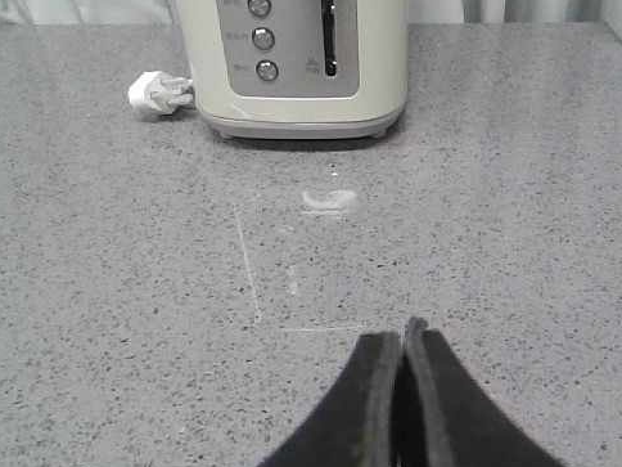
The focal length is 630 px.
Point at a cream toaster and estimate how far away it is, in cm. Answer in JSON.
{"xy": [293, 31], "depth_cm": 38.7}
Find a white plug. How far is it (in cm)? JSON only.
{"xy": [157, 94], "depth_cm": 46.1}
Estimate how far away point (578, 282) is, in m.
0.344
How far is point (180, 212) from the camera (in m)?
0.388
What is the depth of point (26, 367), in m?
0.293
